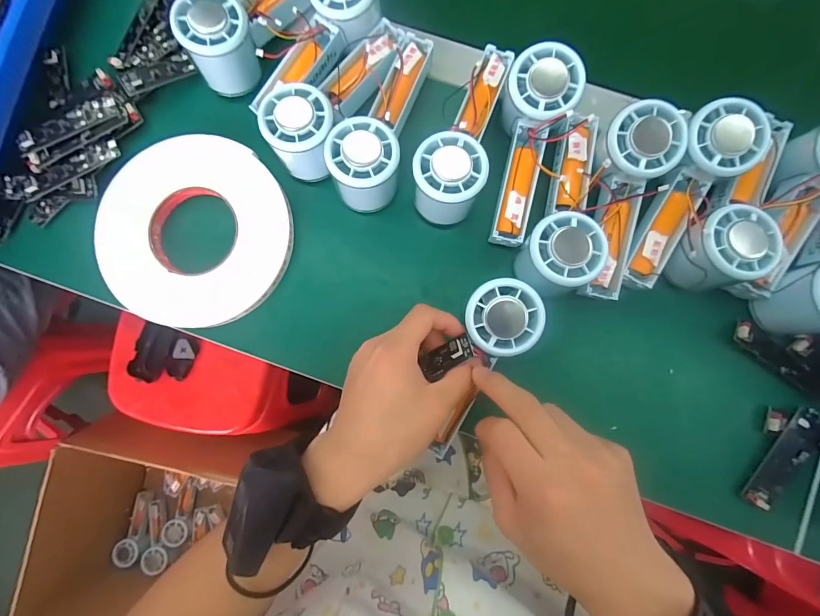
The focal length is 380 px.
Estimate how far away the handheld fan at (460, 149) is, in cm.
32.4
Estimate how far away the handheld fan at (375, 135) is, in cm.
32.3
